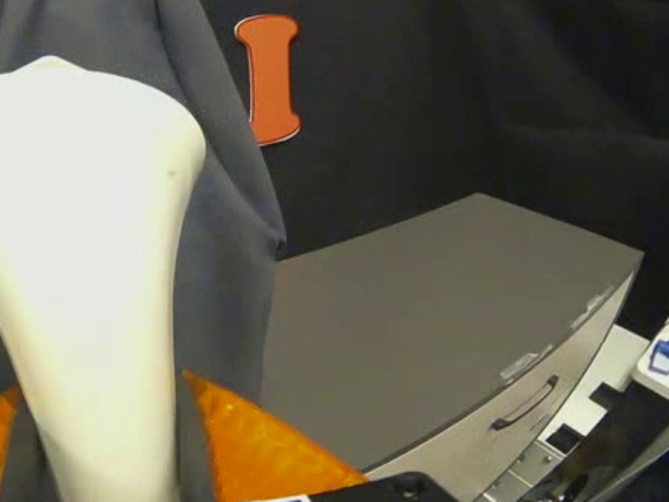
How much is the distance from the cream garment steamer located at (70, 252) to pixel (427, 411)?
a) 0.100 m
b) 0.054 m
c) 0.185 m
d) 0.345 m
Answer:
d) 0.345 m
How far is the cream garment steamer located at (70, 252) from me, looking through this camera?
a) 0.209 m
b) 0.814 m
c) 0.106 m
d) 0.413 m
Answer:
c) 0.106 m
Compute the depth of pixel (244, 50) in camera coordinates.
a) 0.303 m
b) 0.541 m
c) 0.965 m
Answer:
c) 0.965 m
Give the depth of pixel (204, 241) relative to the camera.
a) 0.431 m
b) 0.266 m
c) 0.164 m
Answer:
b) 0.266 m
Camera-to-pixel (427, 411) range?
a) 0.664 m
b) 1.155 m
c) 0.382 m
d) 0.220 m
Answer:
c) 0.382 m
I'm checking: pixel (113, 338) further than 0.07 m from the camera?
a) No
b) Yes
Answer:
b) Yes
What's the z-distance of pixel (81, 370) from the camera?
a) 0.182 m
b) 0.106 m
c) 0.312 m
d) 0.537 m
Answer:
b) 0.106 m
